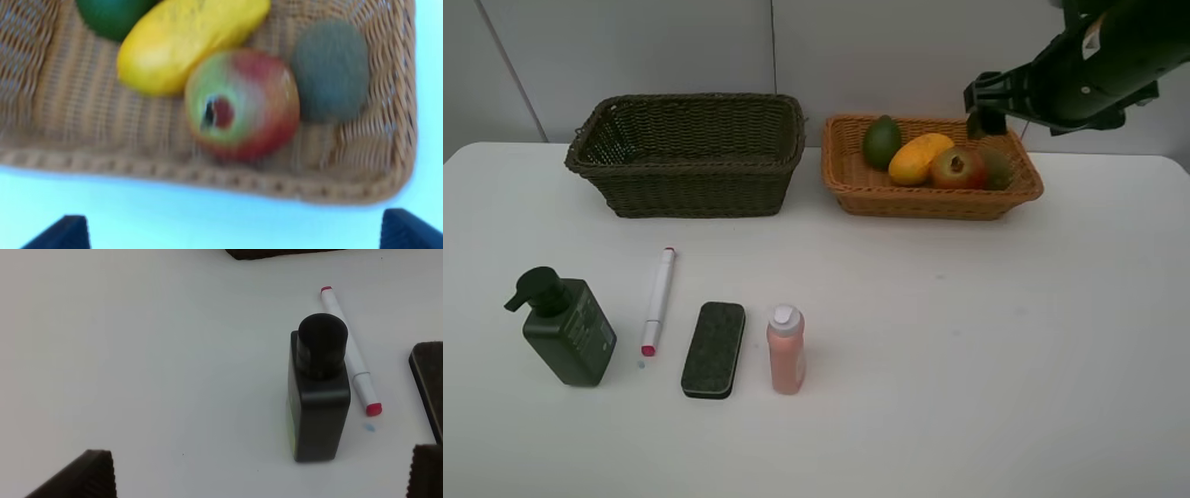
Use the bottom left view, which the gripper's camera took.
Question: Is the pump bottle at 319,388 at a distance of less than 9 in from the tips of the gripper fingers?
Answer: Yes

